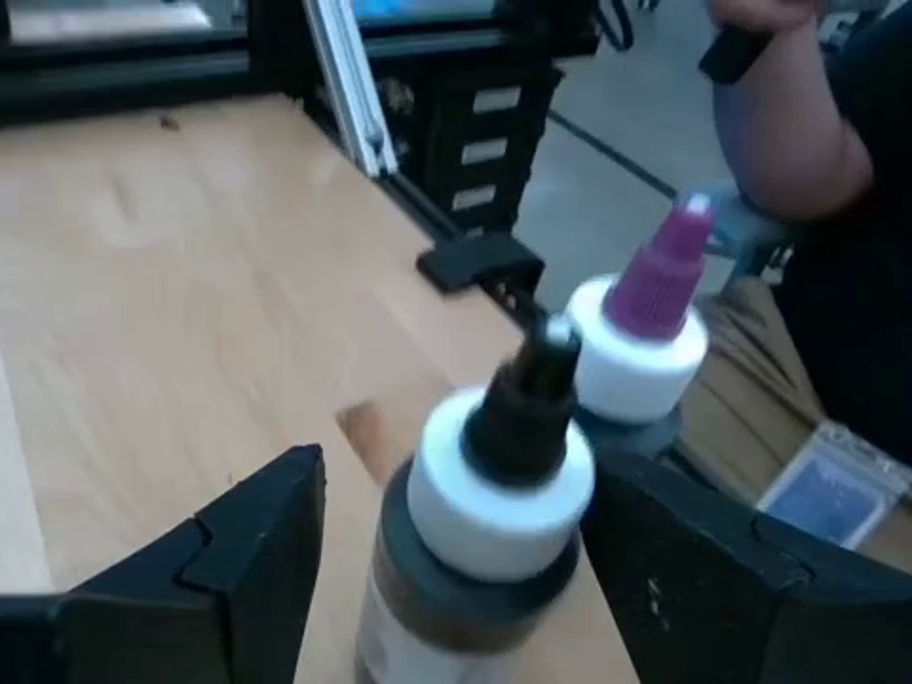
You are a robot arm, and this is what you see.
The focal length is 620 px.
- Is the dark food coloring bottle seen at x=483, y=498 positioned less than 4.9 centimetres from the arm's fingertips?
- Yes.
